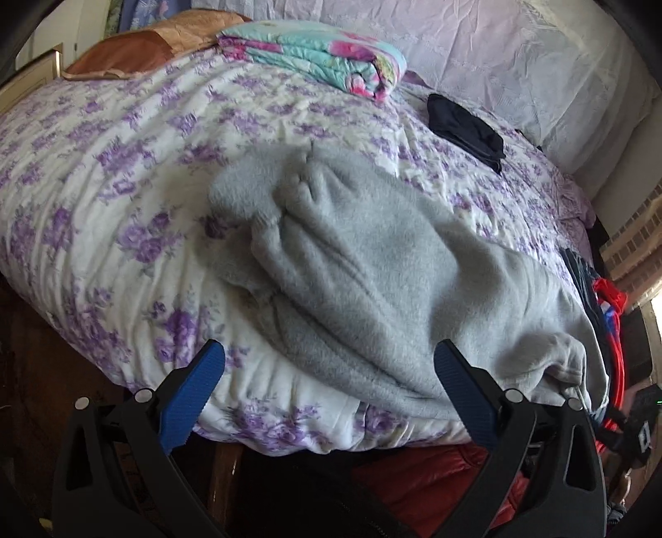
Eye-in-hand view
Ranking the spot at <206, 221> and the spot at <524, 147> by depth, the farther comes out as the spot at <524, 147>.
From the viewpoint of this photo, the spot at <344, 445> is 0.160 m away.
The spot at <432, 235> is at a depth of 0.181 m.
The picture puts the spot at <512, 156> at a depth of 0.634 m.
The spot at <381, 68> is at a depth of 0.393 m.
The camera sees the spot at <404, 139> at a depth of 0.412 m.
The distance separating the spot at <206, 221> and the spot at <344, 445> is roughly 0.193 m.
